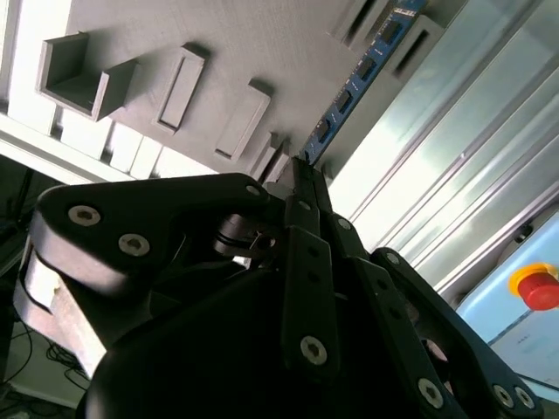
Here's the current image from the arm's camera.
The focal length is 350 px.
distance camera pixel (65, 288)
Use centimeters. The depth is 6.8 cm.
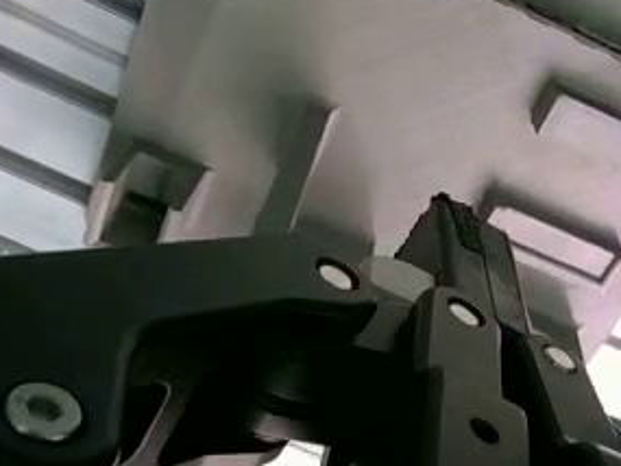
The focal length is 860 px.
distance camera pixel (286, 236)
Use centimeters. The depth is 12.4 cm.
